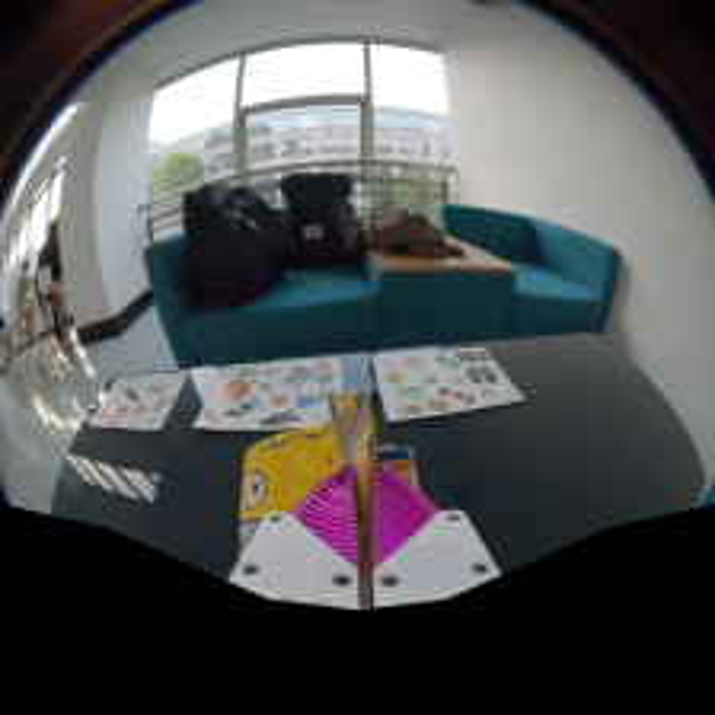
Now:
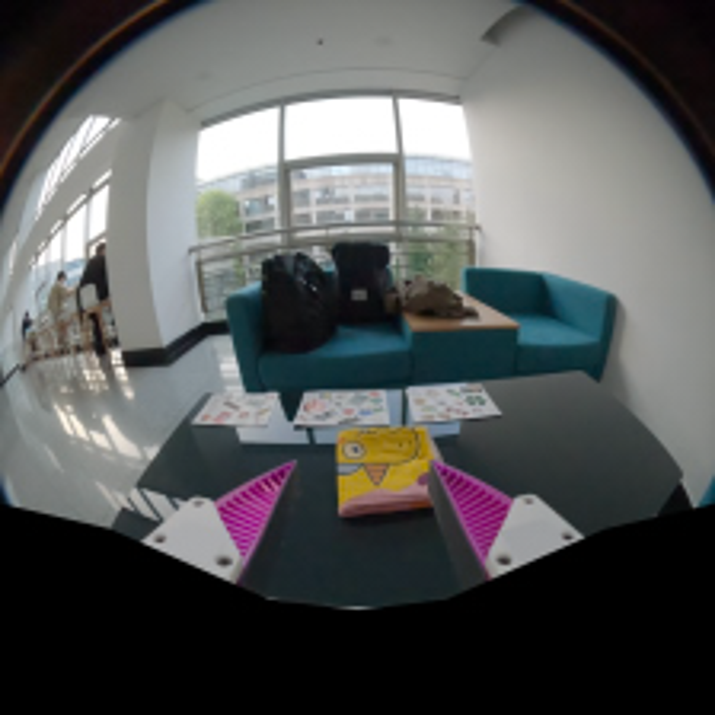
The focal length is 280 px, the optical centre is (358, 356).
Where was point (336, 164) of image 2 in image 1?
[298, 107]
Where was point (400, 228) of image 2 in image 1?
[366, 167]
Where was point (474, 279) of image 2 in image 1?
[453, 217]
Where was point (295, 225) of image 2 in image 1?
[250, 169]
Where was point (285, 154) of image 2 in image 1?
[241, 100]
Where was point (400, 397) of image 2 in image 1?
[366, 368]
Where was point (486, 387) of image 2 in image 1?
[492, 352]
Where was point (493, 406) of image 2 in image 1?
[509, 386]
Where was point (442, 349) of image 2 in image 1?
[420, 296]
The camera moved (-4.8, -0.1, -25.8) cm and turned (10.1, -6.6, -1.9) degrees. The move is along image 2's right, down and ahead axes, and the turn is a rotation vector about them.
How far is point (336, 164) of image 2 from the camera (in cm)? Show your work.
Same point in image 1: (298, 107)
Lens distortion: too large to triangulate
Depth ≈ 252.6 cm
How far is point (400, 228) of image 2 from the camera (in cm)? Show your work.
Same point in image 1: (366, 167)
Lens distortion: too large to triangulate
Depth ≈ 273.5 cm
